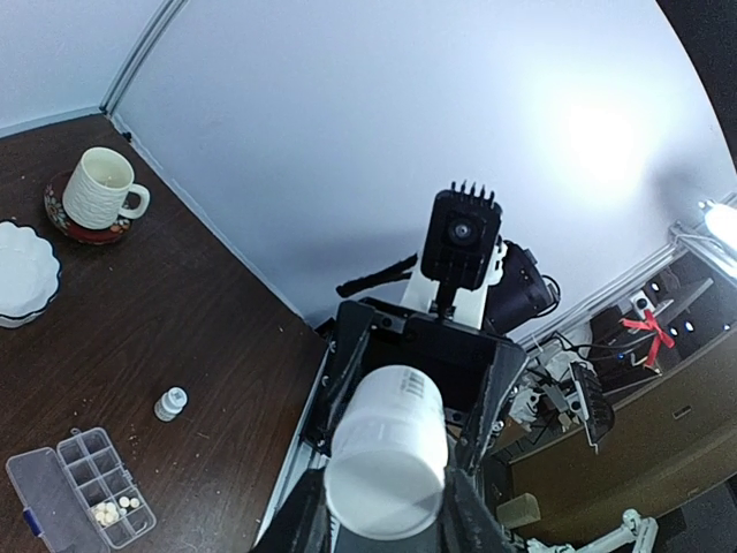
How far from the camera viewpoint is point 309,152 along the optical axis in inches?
26.93

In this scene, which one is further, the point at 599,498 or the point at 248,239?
the point at 599,498

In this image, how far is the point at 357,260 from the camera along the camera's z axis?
0.773 m

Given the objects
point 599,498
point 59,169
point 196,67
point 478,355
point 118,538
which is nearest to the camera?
point 478,355

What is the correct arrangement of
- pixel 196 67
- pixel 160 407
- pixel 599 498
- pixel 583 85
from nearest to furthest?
pixel 160 407, pixel 583 85, pixel 196 67, pixel 599 498

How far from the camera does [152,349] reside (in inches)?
18.67

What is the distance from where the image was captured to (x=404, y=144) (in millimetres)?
656

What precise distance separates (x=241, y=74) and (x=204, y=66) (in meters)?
0.087

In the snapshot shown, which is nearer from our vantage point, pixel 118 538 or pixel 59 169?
pixel 118 538

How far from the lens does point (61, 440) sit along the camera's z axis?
0.306m

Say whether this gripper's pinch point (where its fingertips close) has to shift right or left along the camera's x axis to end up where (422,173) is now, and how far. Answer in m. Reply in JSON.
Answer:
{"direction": "right", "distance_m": 0.078}

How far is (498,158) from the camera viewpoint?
0.644m

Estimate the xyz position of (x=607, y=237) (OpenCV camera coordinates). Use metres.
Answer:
(0.457, -0.100, 0.679)

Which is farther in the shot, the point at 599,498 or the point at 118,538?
the point at 599,498

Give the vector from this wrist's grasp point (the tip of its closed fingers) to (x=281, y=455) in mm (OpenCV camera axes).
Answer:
(-149, 203, 450)

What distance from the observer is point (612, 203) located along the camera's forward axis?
2.118 ft

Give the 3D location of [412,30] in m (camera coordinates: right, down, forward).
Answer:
(0.059, -0.438, 0.560)

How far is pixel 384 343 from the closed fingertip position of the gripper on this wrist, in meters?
0.141

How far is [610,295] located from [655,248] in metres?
0.144

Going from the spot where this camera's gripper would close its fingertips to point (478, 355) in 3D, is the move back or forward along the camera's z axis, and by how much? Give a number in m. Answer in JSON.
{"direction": "forward", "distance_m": 0.120}

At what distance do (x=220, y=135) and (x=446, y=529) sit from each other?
0.779 meters

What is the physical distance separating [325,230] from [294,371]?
27.6 cm

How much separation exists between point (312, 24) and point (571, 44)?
0.456 m

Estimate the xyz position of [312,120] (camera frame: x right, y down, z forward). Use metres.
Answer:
(-0.120, -0.305, 0.655)

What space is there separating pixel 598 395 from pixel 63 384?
3.034 feet

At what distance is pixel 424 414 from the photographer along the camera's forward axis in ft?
0.325

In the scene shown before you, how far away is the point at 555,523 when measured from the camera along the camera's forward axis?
2.216 meters
